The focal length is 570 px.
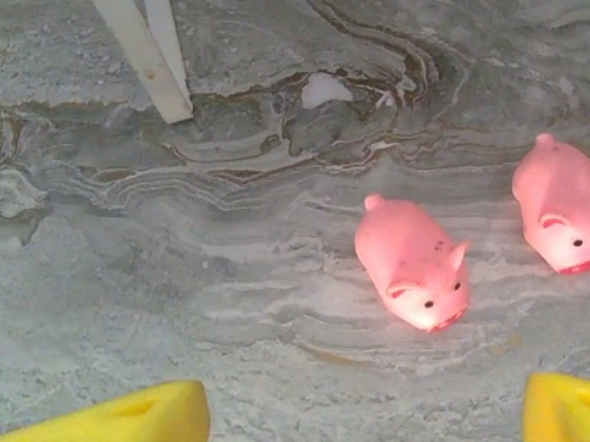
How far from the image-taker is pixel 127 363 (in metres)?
0.209

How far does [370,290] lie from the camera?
8.17 inches

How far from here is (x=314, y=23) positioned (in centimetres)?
25.9

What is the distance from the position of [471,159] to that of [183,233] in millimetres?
118

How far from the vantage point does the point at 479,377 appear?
0.191 m

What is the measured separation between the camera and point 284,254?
217 mm

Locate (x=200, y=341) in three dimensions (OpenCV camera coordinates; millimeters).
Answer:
(-33, 43, 209)

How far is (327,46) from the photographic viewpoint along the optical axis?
253 millimetres

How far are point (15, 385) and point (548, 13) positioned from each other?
0.267m

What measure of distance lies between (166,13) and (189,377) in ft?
0.552

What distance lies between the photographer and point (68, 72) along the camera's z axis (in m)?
0.265

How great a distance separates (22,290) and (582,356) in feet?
0.678

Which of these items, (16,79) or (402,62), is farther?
(16,79)

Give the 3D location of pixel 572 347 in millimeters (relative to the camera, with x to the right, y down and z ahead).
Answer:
(97, 44, 190)

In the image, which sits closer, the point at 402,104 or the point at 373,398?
the point at 373,398

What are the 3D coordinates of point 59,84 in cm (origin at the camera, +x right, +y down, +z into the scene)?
(-10.5, -6.2, 26.2)

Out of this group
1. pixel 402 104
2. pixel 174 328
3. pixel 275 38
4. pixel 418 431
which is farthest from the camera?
pixel 275 38

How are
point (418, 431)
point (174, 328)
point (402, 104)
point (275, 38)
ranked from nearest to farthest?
1. point (418, 431)
2. point (174, 328)
3. point (402, 104)
4. point (275, 38)

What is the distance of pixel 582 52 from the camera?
0.236 m

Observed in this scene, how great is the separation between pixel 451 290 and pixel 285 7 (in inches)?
6.27

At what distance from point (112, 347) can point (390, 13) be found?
0.185m

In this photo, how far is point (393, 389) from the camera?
0.193 meters

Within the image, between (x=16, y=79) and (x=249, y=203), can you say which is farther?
(x=16, y=79)
